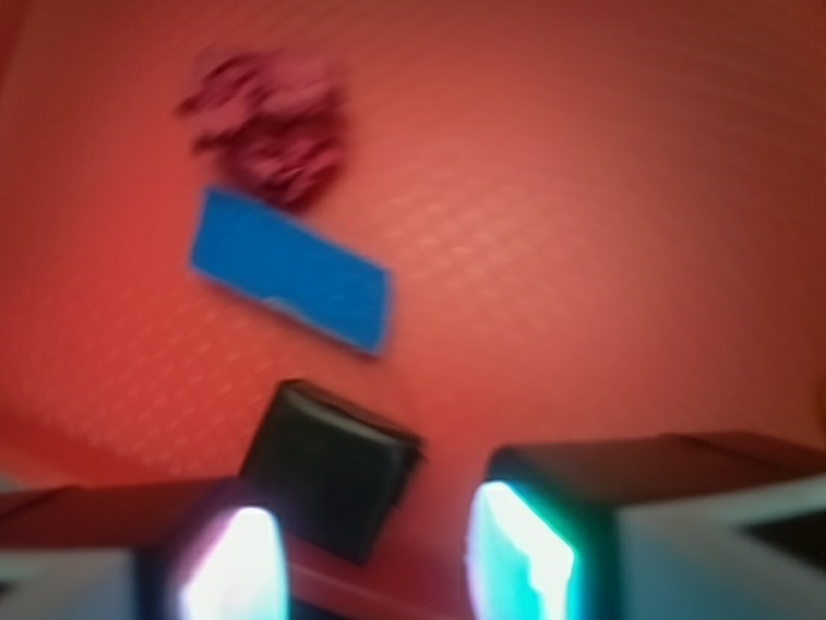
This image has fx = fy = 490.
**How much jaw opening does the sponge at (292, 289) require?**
1.0 inches

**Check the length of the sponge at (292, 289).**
2.5 inches

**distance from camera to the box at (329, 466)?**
5.6 inches

